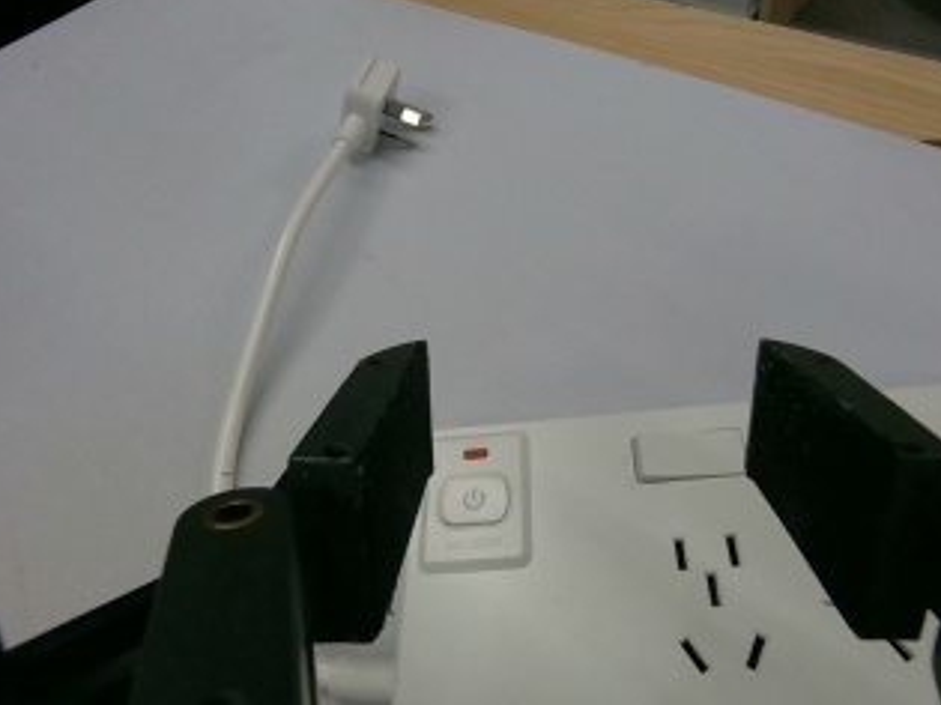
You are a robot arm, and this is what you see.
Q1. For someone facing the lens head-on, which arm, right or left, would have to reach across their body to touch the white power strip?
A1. right

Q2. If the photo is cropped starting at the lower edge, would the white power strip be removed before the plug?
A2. yes

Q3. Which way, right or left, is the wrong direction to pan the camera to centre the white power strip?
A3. left

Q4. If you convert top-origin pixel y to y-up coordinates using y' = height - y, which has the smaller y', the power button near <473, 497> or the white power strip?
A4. the white power strip

